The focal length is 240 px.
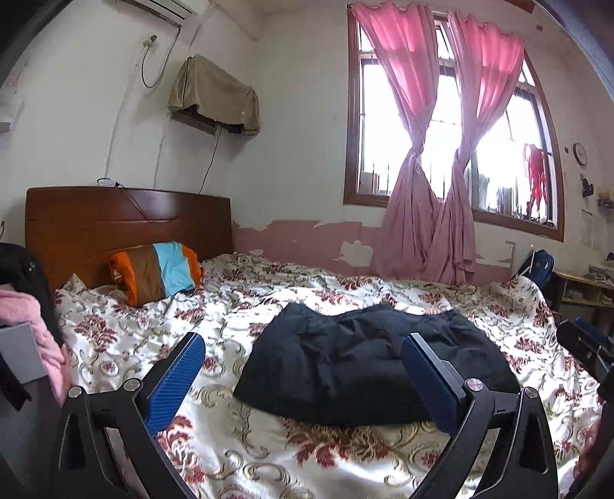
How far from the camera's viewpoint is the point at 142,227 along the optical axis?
0.970 meters

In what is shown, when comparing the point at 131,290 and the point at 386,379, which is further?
the point at 131,290

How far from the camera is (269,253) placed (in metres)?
1.698

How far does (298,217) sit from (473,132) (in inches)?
53.26

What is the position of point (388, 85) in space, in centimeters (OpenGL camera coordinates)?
(60.1, 128.6, -121.6)

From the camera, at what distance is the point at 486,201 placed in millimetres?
1140

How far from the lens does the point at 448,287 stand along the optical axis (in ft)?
3.749

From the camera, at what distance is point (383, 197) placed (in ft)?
4.497

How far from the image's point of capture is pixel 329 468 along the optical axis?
232mm

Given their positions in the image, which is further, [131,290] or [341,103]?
[341,103]

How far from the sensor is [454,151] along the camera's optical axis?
3.778 feet

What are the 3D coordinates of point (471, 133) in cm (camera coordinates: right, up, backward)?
(106.3, 84.4, -102.8)

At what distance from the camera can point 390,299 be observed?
99.5cm

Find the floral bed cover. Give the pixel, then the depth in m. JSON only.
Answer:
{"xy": [238, 453], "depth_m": 0.260}

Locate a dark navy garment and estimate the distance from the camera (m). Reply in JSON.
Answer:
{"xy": [357, 361], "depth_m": 0.365}

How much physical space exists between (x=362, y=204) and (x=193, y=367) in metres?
1.467

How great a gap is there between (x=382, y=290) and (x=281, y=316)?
2.342 ft

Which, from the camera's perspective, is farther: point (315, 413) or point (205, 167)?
point (205, 167)

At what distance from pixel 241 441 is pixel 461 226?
4.763 feet

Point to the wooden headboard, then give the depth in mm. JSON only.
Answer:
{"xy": [127, 219], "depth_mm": 882}
